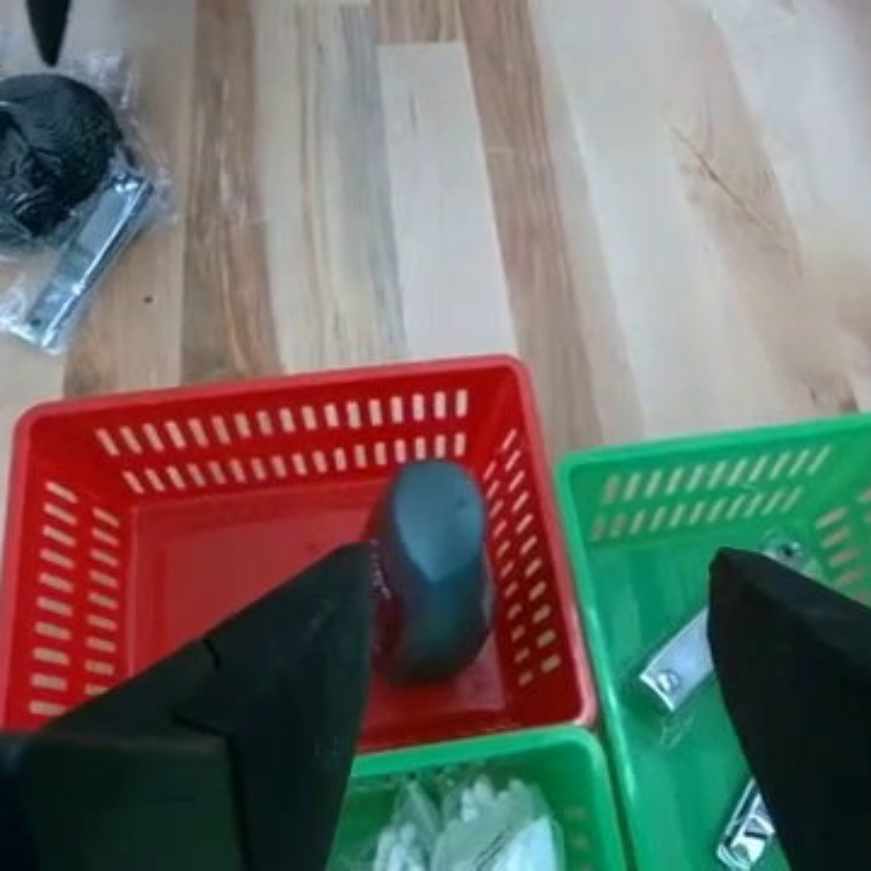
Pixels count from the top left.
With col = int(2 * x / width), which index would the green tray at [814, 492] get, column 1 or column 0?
column 1
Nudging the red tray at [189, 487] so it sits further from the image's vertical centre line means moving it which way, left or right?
left
